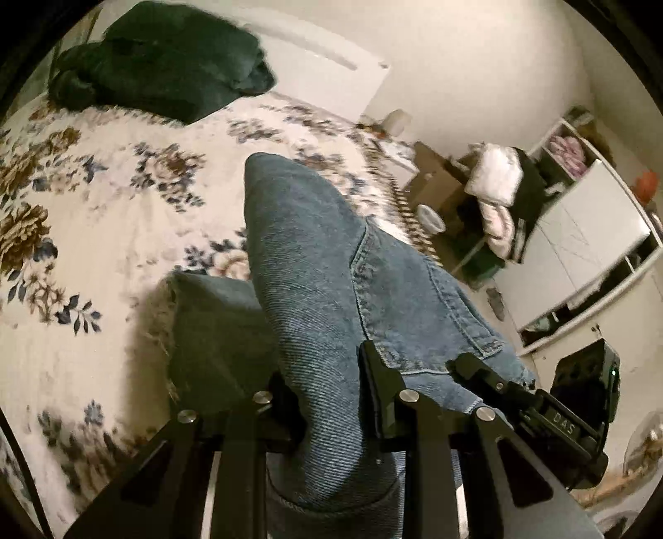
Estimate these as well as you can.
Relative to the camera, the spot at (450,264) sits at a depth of 189.8 cm.
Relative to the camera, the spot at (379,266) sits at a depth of 18.0 cm.
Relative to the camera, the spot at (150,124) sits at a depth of 44.4 cm.
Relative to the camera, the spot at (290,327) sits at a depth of 10.0 cm.
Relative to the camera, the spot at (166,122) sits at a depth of 48.3 cm.
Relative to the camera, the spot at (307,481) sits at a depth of 7.0 cm.
